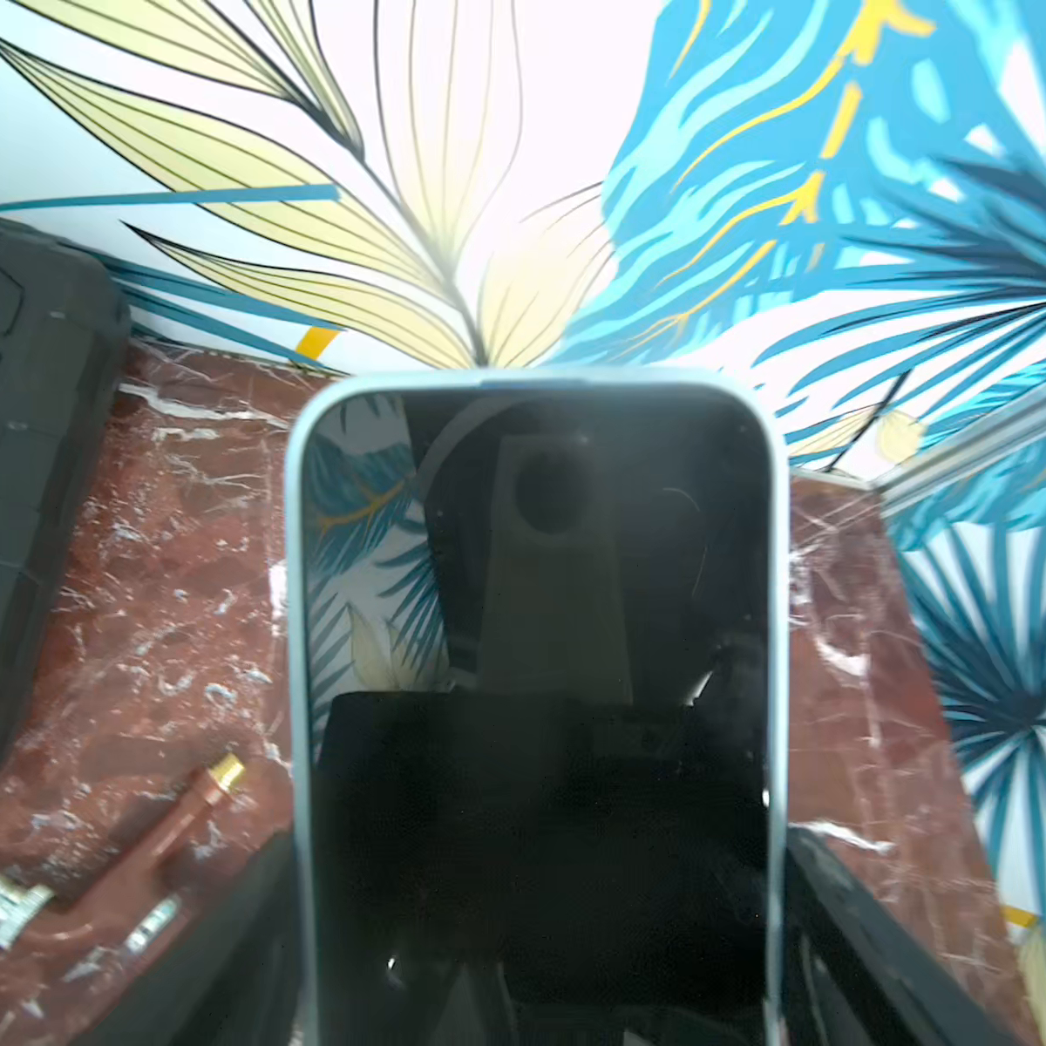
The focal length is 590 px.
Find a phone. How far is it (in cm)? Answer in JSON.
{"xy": [437, 466], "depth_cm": 9.5}
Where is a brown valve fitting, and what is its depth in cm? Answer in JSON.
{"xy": [128, 906], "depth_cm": 27.9}
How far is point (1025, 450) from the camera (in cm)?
62.3
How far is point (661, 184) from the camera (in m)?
0.363
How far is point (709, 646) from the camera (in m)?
0.093
